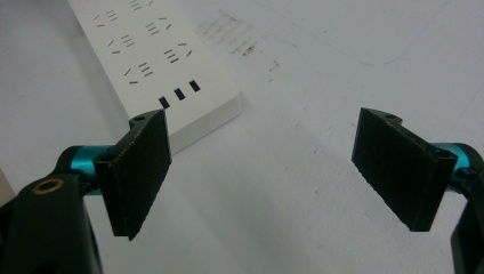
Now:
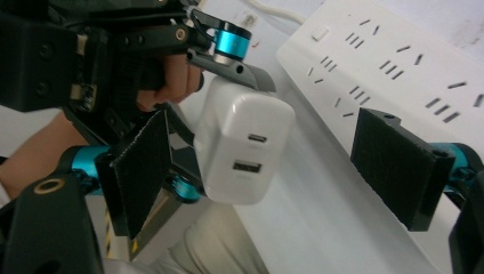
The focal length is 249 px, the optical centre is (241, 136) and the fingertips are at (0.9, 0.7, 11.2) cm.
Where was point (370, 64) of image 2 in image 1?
[140, 23]
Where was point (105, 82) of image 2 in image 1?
out of view
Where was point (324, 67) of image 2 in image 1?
[108, 17]
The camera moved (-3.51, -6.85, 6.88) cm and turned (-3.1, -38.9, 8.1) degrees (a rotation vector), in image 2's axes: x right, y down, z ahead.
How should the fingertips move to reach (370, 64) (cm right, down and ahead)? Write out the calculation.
Match in image 1: (140, 23)
Lens distortion: small
Corrected for the turn = (140, 23) rotated by (3.1, 38.9, -8.1) degrees = (300, 15)
Disparity in x = 300 − 370 = -70 px
Pixels from centre = 300 − 241 = 59 px
Depth = (focal length × move right − pixels from centre × move ahead) ÷ disparity = (249 × (-3.51) − 59 × 6.88) ÷ (-70) = (-873.99 − 405.92) ÷ (-70) = -1279.91 ÷ (-70) = 18.3 cm
Right of the camera = (x − centre x) × depth ÷ focal length = (370 − 241) × 18.3 ÷ 249 = 9.5 cm
Down from the camera = (y − centre y) × depth ÷ focal length = (64 − 136) × 18.3 ÷ 249 = -5.3 cm
From the fingertips = (right, down, depth) − fingertips = (9.5, -5.3, 18.3) − (0.9, 0.7, 11.2) = (8.6, -6.0, 7.1) cm
Between the fingers? no
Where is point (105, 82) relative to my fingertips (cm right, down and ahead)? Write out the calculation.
Match in image 1: out of view, so can't triangulate
Depth ≈ 14.1 cm
Right of the camera = (x − centre x) × depth ÷ focal length = (105 − 241) × 14.1 ÷ 249 = -7.7 cm
Down from the camera = (y − centre y) × depth ÷ focal length = (82 − 136) × 14.1 ÷ 249 = -3.1 cm
From the fingertips = (right, down, depth) − fingertips = (-7.7, -3.1, 14.1) − (0.9, 0.7, 11.2) = (-8.6, -3.8, 2.9) cm
Between the fingers? no
